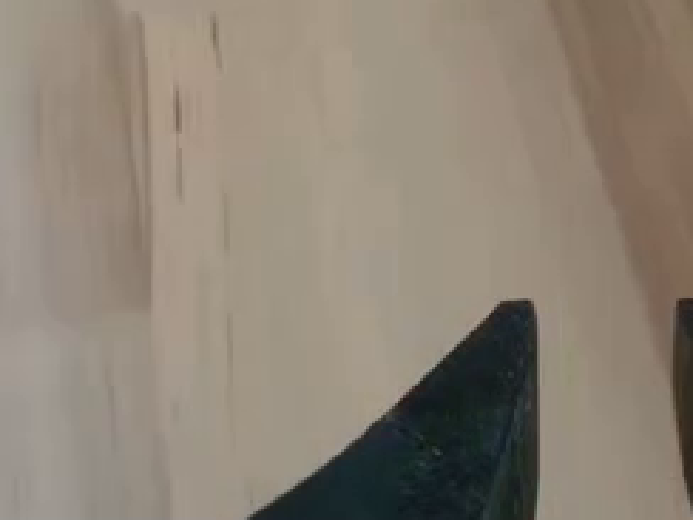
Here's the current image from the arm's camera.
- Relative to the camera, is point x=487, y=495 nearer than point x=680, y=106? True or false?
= true
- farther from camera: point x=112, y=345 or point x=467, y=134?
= point x=467, y=134
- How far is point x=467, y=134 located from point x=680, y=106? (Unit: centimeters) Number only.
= 6.5
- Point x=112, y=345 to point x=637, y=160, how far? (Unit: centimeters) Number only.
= 13.3
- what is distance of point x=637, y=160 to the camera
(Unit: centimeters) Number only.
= 23.1
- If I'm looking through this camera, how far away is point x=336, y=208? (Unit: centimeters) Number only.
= 21.0
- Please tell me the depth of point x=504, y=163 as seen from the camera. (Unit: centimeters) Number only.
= 22.3
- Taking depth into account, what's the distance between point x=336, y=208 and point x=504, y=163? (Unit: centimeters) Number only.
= 4.4
